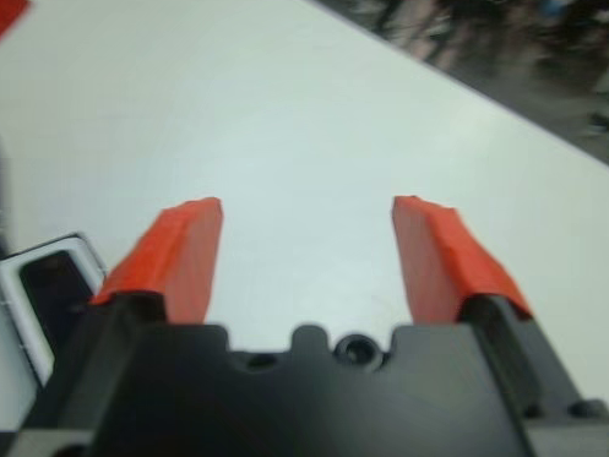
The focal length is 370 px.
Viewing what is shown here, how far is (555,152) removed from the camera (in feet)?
1.563

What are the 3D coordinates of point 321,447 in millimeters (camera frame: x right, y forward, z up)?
(2, 44, -27)

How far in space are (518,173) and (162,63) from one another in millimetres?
442

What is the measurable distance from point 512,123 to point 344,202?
34.8 cm

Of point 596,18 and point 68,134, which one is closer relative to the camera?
point 68,134

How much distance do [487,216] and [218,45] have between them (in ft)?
1.381

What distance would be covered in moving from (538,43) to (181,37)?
3.528 m

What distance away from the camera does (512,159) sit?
43.9 centimetres

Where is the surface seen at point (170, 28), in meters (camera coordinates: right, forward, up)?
(-0.193, 0.537, 0.288)

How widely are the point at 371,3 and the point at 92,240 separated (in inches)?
139.38

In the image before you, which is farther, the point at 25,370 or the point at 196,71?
the point at 196,71

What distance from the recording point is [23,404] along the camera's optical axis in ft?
0.555

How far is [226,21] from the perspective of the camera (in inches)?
23.46

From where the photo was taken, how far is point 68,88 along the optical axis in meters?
0.375

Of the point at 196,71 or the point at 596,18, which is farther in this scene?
the point at 596,18

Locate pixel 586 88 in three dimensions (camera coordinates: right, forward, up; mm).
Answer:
(2270, 2949, 1124)

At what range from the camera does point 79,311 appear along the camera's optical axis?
0.187 meters

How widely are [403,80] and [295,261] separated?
0.415 m

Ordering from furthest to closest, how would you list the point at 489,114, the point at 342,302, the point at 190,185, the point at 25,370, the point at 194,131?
the point at 489,114 → the point at 194,131 → the point at 190,185 → the point at 342,302 → the point at 25,370

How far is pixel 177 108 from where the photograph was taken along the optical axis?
385 mm

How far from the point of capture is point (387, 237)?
0.301 metres

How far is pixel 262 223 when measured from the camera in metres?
0.287

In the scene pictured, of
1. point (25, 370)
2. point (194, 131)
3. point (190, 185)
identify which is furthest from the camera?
point (194, 131)
